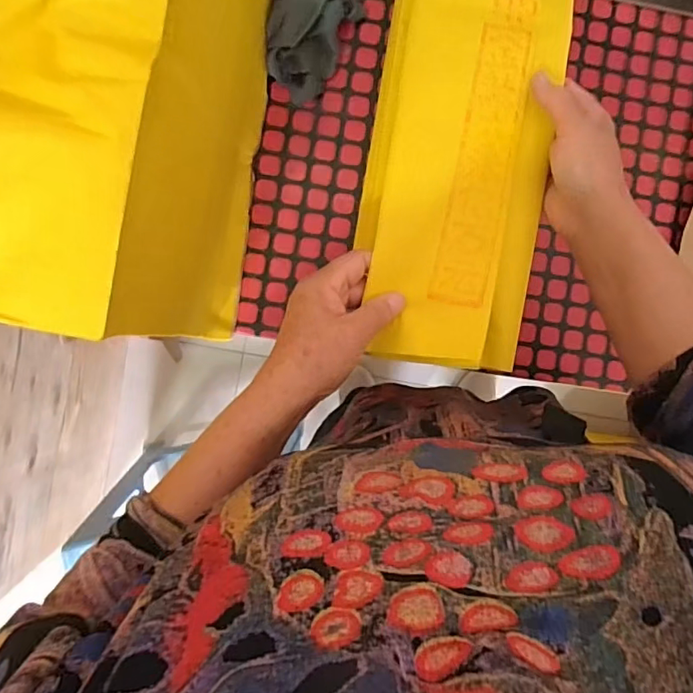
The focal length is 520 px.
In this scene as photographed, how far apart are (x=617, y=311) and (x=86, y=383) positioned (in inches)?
43.10

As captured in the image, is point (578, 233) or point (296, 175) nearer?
point (578, 233)

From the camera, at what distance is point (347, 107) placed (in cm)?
51.8

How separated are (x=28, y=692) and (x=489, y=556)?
180 mm

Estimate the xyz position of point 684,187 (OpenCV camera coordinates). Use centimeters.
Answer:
(36.1, -16.9, 51.3)

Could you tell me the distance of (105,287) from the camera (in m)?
0.306

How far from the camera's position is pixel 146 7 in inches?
12.06

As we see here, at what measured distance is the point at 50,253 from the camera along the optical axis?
30.8 centimetres

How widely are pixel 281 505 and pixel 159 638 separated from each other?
7.1 cm

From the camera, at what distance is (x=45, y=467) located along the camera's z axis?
1.035 m

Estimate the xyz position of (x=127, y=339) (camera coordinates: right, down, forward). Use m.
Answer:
(-0.516, -0.020, 1.292)

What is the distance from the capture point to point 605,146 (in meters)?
0.334

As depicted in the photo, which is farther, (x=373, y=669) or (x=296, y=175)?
(x=296, y=175)

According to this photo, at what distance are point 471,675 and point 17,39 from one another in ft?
1.294

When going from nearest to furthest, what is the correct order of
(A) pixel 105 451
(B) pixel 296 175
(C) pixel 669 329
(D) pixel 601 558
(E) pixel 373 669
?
(E) pixel 373 669, (D) pixel 601 558, (C) pixel 669 329, (B) pixel 296 175, (A) pixel 105 451

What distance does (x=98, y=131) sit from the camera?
0.973ft

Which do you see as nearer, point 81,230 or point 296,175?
point 81,230

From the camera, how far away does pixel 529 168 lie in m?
0.373

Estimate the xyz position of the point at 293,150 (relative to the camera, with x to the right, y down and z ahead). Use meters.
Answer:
(-0.053, -0.200, 0.522)

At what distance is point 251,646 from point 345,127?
0.465m

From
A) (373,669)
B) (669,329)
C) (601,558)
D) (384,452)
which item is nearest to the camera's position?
(373,669)

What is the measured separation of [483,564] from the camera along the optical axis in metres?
0.209

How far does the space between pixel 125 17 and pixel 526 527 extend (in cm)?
34.9
